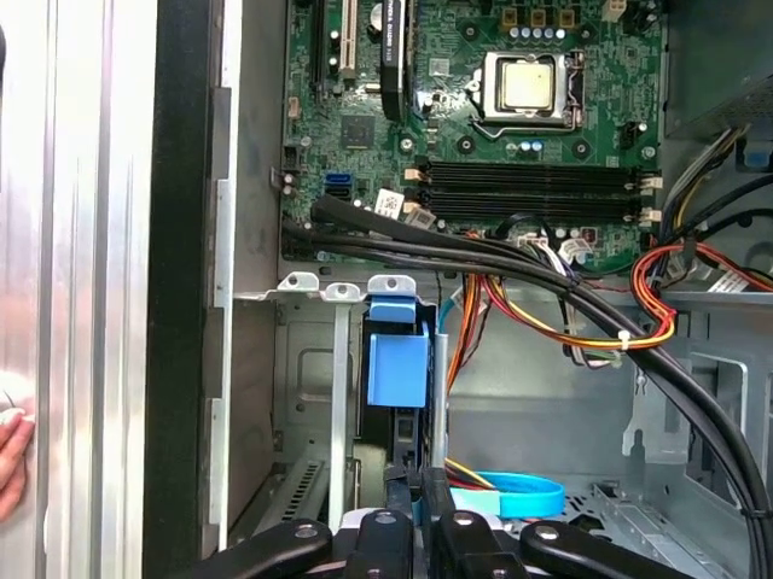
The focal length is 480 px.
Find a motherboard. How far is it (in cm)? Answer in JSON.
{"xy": [443, 115], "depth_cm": 31.3}
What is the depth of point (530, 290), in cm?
32.7
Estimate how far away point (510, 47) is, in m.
0.311
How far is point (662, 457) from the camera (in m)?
0.269
